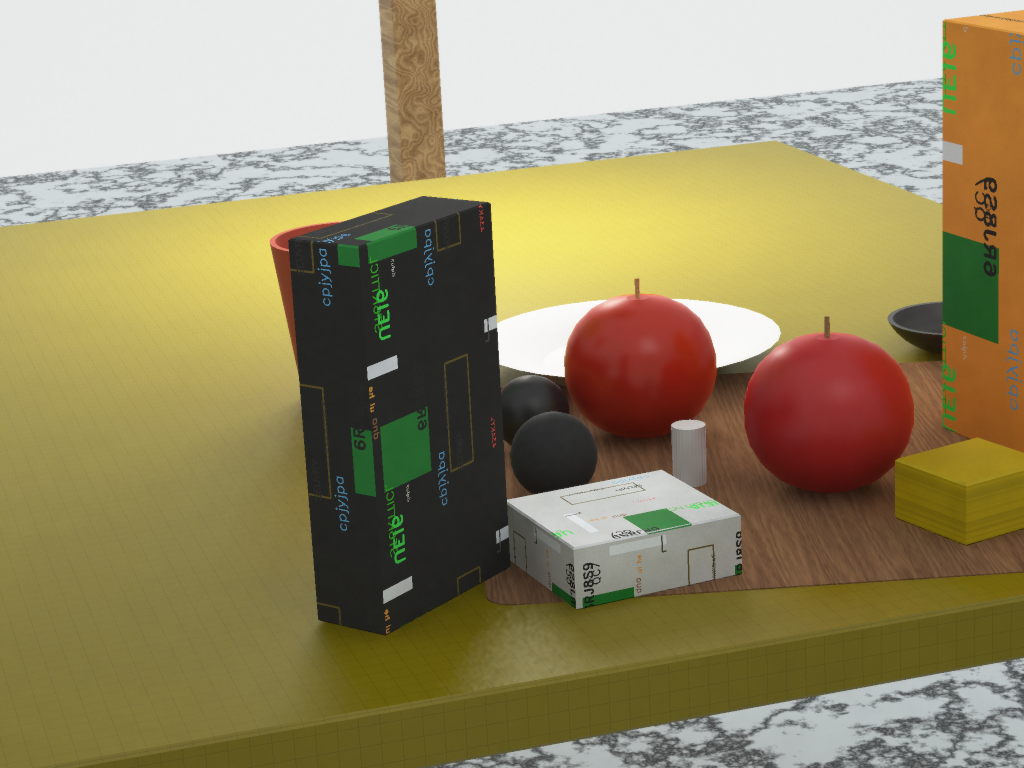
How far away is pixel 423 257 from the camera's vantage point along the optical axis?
0.991m

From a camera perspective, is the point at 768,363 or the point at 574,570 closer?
the point at 574,570

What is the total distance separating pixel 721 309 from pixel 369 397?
0.499 m

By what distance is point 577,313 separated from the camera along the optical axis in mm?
1448

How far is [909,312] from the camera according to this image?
140.8cm

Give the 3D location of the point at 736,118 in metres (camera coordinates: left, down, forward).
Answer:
(-0.548, -0.649, 5.794)

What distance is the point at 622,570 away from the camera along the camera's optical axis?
1.023 meters

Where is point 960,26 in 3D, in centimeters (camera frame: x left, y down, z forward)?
(-22.1, -17.6, 116.6)

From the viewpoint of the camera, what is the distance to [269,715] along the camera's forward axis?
3.053ft

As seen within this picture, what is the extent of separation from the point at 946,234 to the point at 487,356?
29.4 centimetres

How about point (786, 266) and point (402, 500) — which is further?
point (786, 266)

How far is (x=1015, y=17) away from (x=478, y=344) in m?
0.341

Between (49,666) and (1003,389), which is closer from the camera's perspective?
(49,666)

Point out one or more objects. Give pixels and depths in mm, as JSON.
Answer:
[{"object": "cap", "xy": [689, 452], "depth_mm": 1162}, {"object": "block", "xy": [962, 490], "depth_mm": 1063}]

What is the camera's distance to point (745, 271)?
1593 mm

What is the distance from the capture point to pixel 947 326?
1.219 m

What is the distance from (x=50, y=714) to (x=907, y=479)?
1.332ft

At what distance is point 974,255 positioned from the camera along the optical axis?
3.893 feet
